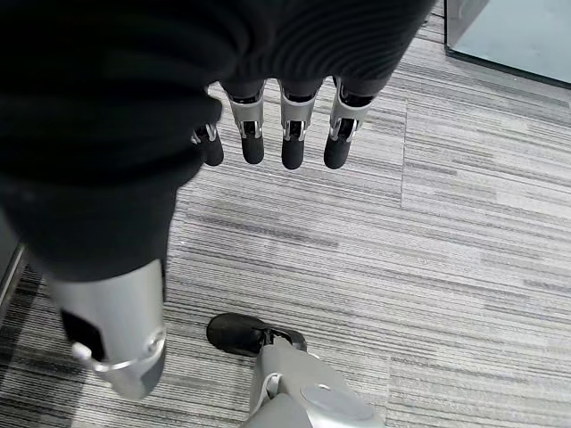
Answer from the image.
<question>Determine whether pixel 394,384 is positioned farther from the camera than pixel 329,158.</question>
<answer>yes</answer>
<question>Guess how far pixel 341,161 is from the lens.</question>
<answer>Approximately 7.2 in.</answer>
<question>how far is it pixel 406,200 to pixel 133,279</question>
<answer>Somewhere around 25.4 in.</answer>
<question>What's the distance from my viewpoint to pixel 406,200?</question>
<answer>The depth is 24.4 in.</answer>
